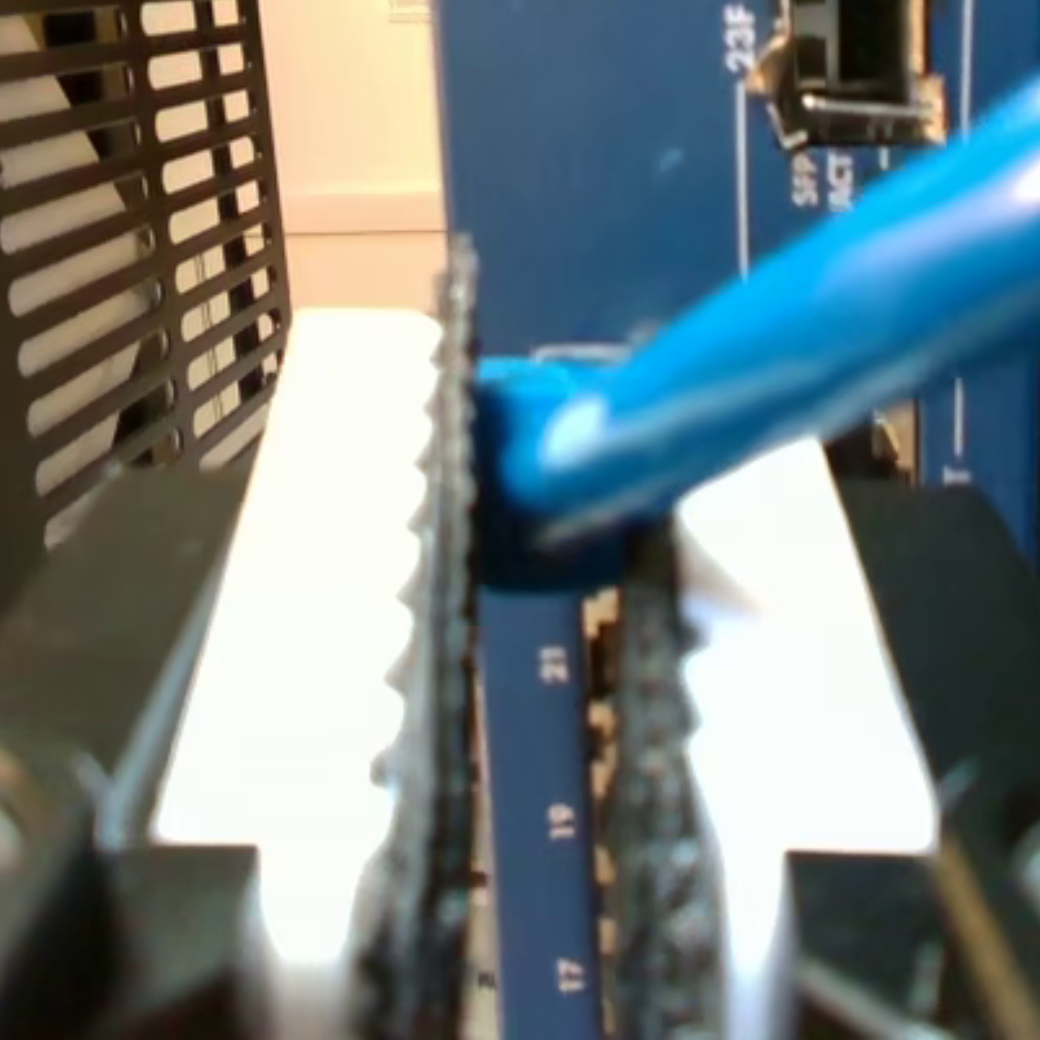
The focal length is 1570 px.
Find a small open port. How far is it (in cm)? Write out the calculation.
Position in the image: (857, 16)
Edges: (772, 36), (927, 30)
Size in the image = √((927 − 772)² + (36 − 30)²) = 155 px
True size ≈ 1.1 cm
Distance = focal length × true size / size in the image = 1570 × 1.1 / 155 = 11.1 cm
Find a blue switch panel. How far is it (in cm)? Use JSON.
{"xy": [601, 55], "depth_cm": 11.3}
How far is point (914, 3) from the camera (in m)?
0.109
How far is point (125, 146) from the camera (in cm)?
41.1
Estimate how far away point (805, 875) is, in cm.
6.4
